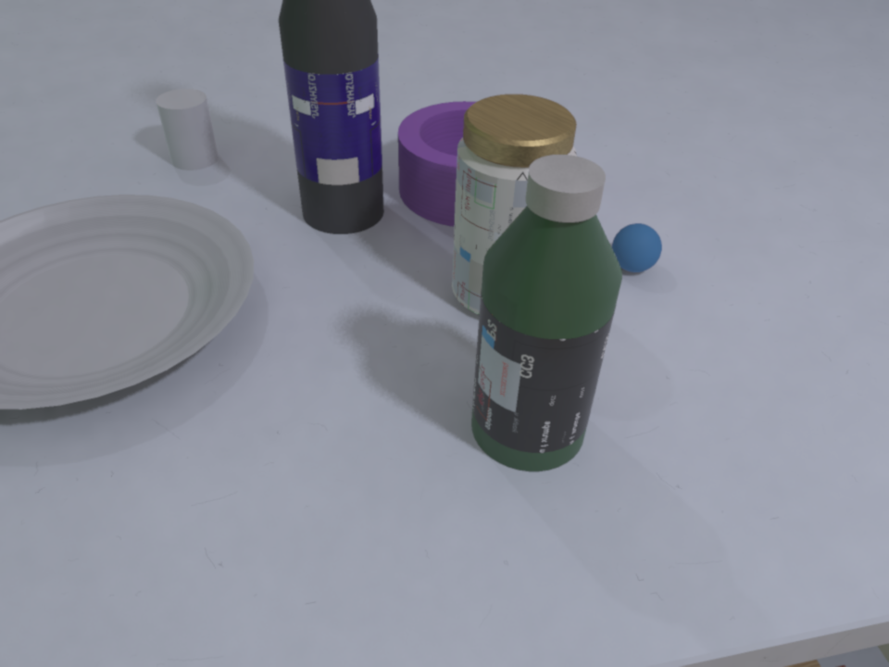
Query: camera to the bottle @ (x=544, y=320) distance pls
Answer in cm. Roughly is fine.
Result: 29 centimetres
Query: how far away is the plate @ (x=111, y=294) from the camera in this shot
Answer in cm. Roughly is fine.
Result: 45 centimetres
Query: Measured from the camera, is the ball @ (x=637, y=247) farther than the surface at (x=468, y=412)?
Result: yep
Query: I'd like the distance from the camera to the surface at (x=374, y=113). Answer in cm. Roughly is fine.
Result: 47 centimetres
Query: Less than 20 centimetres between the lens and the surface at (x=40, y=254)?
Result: nope
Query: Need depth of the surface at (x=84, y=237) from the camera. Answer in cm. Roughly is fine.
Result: 48 centimetres
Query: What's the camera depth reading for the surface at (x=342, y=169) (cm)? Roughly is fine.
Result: 48 centimetres
